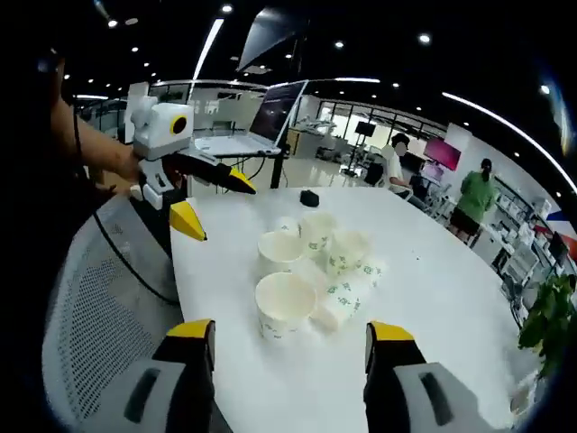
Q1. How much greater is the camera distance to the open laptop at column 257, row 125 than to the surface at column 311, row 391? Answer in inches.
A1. 19.6

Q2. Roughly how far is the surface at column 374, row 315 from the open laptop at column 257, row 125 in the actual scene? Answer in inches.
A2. 29.6

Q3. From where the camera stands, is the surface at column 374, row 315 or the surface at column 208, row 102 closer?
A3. surface at column 374, row 315

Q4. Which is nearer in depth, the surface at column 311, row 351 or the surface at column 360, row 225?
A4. surface at column 311, row 351

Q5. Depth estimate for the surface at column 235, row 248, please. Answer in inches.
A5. 15.2

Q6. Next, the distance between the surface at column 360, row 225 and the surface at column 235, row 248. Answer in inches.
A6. 15.9

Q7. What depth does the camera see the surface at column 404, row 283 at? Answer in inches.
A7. 15.2

